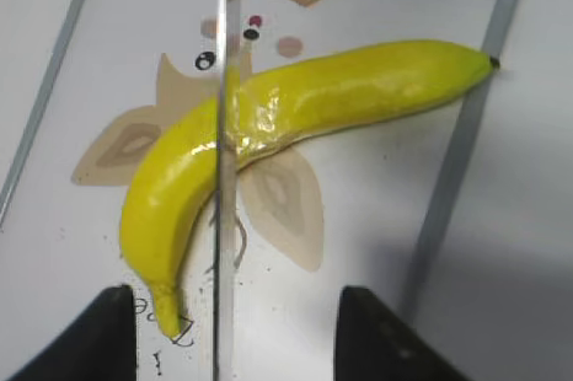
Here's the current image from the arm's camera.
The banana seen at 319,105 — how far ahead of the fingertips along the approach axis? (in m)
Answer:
About 0.138 meters
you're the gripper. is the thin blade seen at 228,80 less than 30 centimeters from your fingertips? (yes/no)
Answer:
Yes
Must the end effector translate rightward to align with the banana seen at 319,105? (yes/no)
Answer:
Yes
